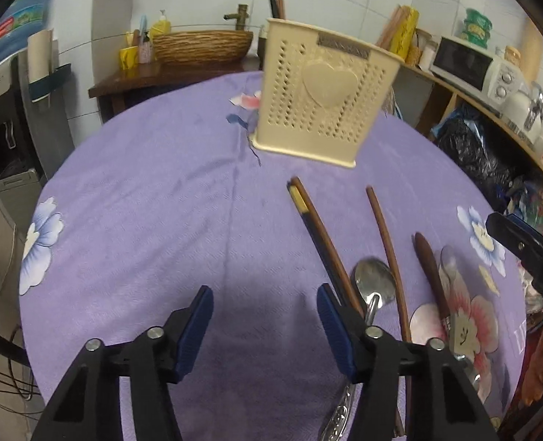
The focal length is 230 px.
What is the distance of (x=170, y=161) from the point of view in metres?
0.218

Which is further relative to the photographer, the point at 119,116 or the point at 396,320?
the point at 119,116

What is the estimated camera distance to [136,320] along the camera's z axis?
112mm

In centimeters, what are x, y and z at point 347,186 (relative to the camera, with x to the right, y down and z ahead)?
(8.4, -3.8, 23.9)

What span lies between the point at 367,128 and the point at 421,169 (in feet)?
0.580

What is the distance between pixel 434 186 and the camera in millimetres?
297

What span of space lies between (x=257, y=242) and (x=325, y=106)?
0.519ft

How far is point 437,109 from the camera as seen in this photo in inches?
31.99

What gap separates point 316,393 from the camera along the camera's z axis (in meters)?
0.103

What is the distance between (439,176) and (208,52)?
0.722 m

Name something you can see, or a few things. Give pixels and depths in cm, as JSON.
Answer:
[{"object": "purple floral tablecloth", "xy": [153, 212], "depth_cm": 17.1}, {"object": "single brown chopstick", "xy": [386, 249], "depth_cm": 18.6}, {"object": "metal spoon", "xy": [373, 282], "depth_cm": 15.2}]

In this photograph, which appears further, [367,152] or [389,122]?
[389,122]

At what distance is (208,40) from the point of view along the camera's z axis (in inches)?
20.47

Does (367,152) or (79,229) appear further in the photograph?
(367,152)

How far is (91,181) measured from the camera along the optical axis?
0.600ft

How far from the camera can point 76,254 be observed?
0.129 m

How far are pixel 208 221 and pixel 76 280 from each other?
11.7 cm

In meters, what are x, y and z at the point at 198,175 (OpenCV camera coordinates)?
(-0.071, -0.044, 0.208)
